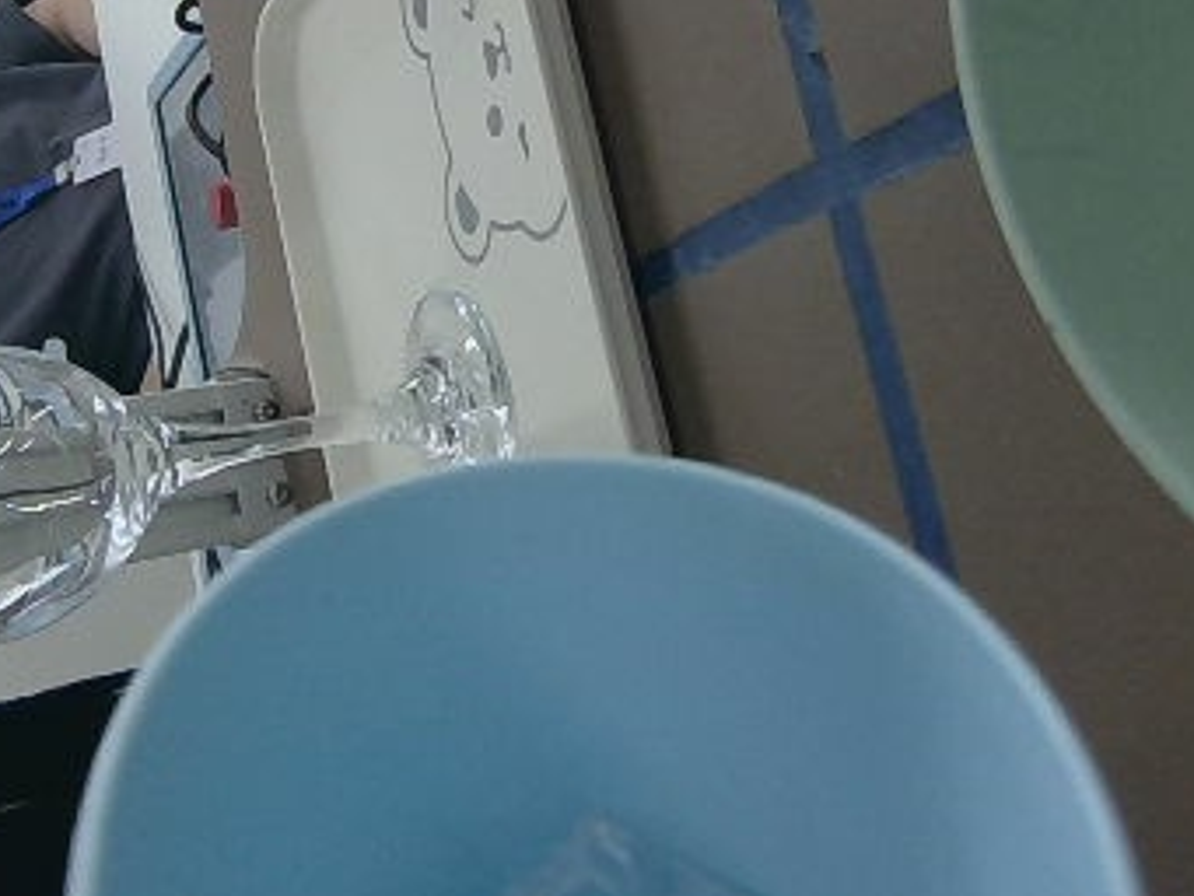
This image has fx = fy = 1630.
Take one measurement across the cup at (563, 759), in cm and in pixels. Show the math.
True size ≈ 10.2 cm
Edges: (96, 759), (1090, 759)
Apparent size = 1090 - 96 = 994 px
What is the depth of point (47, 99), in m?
1.70
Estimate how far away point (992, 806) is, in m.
0.17
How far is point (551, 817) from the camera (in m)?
0.20
